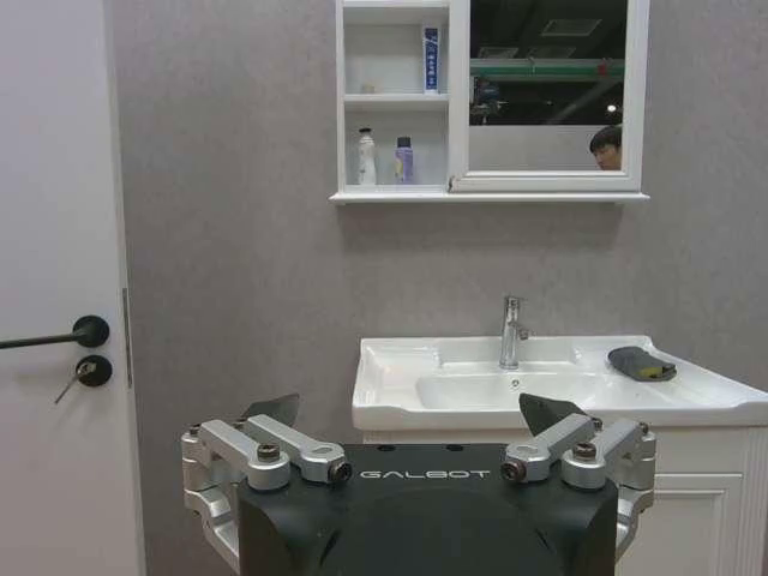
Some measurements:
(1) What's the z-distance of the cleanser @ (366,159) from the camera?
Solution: About 1208mm
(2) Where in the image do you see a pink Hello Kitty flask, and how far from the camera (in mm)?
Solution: Pink Hello Kitty flask not found
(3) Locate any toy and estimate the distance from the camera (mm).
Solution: Can't see any toy
